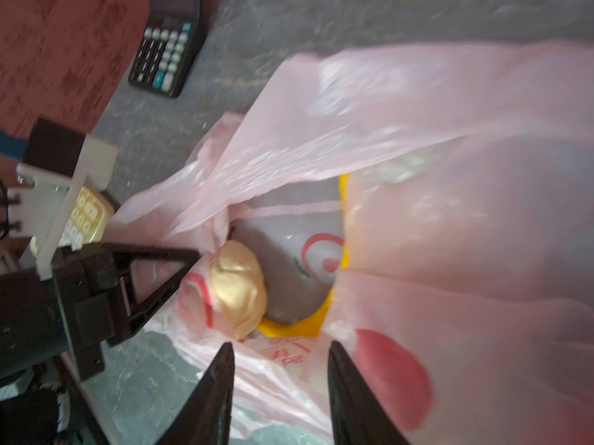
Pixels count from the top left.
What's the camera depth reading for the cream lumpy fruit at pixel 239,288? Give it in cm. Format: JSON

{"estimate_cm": 20.3}

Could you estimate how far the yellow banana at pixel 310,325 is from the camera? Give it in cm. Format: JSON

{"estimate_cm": 21.9}

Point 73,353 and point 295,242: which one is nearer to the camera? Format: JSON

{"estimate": "point 73,353"}

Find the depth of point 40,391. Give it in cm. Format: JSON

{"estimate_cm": 28.1}

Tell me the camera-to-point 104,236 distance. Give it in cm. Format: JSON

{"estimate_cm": 17.6}

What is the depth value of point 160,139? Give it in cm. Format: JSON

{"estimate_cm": 34.9}

